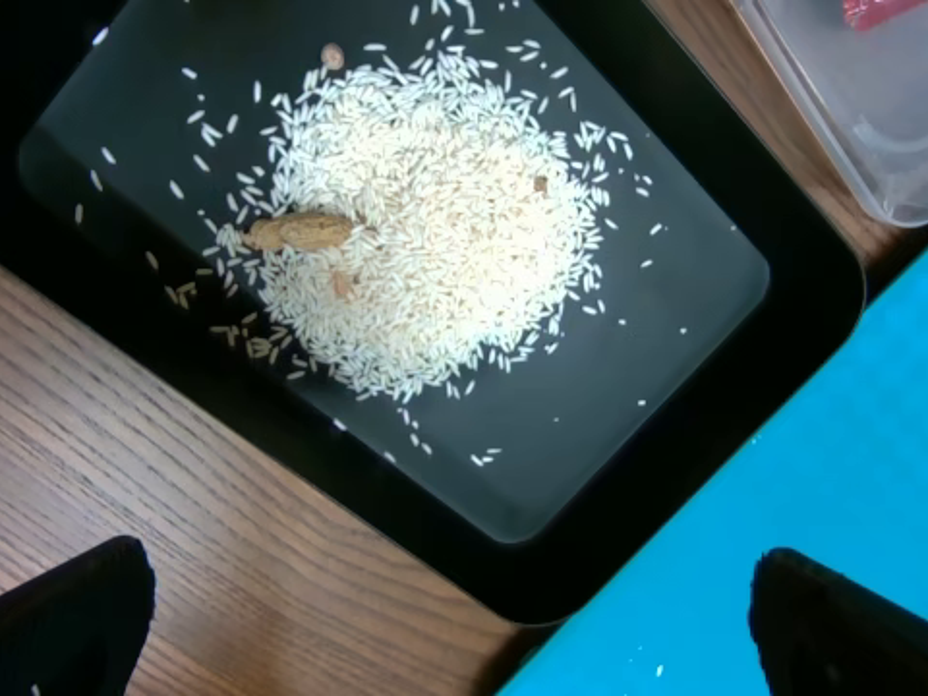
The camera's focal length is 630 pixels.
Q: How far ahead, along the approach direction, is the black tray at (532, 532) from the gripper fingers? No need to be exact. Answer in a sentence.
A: Only counting the approach direction, the black tray at (532, 532) is forward of the fingertip plane by 142 mm.
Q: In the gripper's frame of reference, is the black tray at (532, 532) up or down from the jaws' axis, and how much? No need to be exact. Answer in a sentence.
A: The gripper's vertical error to the black tray at (532, 532), expressed in its own frame, is 122 mm down.
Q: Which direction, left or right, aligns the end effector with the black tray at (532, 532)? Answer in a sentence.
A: Measured against the claw, the black tray at (532, 532) lies right.
